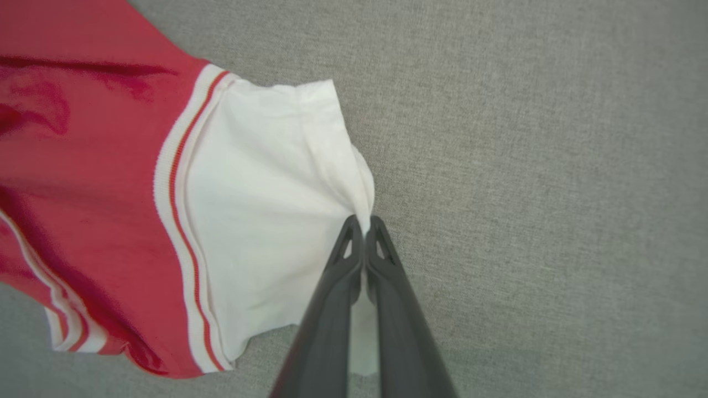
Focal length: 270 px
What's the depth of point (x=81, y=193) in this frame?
152 mm
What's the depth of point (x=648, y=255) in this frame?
133 mm
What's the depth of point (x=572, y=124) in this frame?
144 mm
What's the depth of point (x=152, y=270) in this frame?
148 mm
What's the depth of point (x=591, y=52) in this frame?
150 mm
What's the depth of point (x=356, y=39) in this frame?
158 mm
